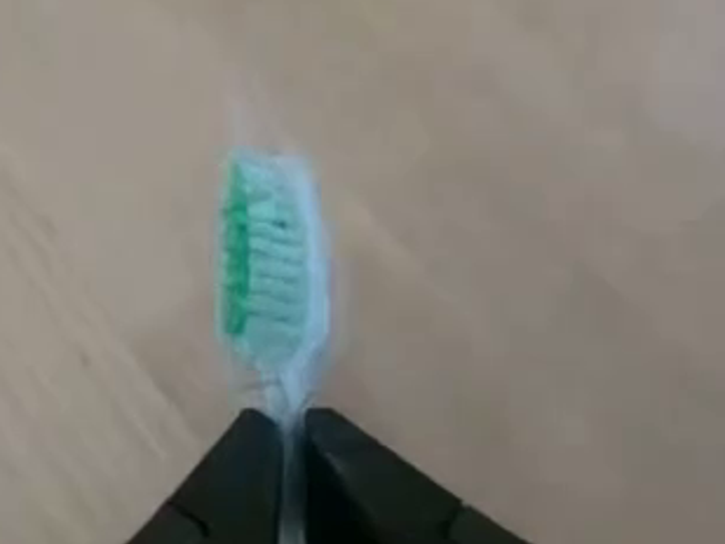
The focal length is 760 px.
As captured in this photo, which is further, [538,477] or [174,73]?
[174,73]

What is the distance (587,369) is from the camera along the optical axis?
13.1 cm

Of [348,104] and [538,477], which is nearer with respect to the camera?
[538,477]

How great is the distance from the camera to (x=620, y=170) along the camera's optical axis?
0.474 feet

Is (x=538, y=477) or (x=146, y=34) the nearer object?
(x=538, y=477)

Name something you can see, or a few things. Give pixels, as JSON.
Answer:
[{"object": "green-bristled toothbrush", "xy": [273, 280]}]

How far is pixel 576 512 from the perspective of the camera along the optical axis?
0.401 feet

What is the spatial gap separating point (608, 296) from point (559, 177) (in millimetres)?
23

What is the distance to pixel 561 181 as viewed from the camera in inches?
5.64

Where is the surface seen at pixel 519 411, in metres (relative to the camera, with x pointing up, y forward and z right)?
(-0.023, 0.128, 0.024)

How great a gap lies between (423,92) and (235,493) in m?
0.096

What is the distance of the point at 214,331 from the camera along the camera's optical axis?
5.15 inches

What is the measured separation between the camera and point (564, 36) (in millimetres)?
155

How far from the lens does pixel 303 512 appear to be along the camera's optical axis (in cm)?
9.8

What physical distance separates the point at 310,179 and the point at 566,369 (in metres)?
0.055

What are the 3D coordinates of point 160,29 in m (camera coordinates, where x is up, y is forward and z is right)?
(0.050, 0.154, -0.042)

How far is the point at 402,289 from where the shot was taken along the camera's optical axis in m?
0.135

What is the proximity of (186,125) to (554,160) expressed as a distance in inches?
2.68
